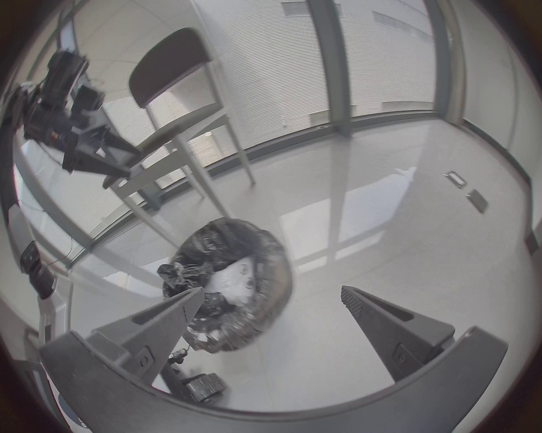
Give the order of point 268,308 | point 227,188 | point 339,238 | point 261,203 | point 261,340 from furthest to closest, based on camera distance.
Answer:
point 227,188 > point 261,203 > point 339,238 > point 261,340 > point 268,308

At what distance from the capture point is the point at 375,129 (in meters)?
0.85

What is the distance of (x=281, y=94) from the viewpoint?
2.492ft

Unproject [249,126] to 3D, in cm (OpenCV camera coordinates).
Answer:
(-14.1, -60.1, 87.2)

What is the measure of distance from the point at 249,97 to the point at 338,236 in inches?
36.14

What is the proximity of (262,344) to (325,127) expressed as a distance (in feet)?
3.92

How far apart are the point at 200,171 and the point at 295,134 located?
83.7 cm

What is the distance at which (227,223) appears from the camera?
298 millimetres

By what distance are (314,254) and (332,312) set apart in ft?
0.59

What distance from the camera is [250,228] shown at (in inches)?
10.69

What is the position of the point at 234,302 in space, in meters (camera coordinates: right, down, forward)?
(-0.070, 0.167, 0.254)

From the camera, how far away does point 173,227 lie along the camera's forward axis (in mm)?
750

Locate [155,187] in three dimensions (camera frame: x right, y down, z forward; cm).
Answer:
(-88.8, -22.2, 94.2)

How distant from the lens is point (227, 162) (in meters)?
0.92

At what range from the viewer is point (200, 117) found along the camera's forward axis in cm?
30.3

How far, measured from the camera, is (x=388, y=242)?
1.272ft

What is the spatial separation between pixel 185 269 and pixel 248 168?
22.83 inches

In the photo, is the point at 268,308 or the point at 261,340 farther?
the point at 261,340

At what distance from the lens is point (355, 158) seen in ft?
2.26

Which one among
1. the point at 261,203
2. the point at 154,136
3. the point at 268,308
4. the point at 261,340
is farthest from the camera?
the point at 261,203

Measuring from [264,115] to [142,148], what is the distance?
0.83 metres

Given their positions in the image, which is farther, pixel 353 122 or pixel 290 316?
pixel 353 122

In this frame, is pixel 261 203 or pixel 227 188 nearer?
pixel 261 203
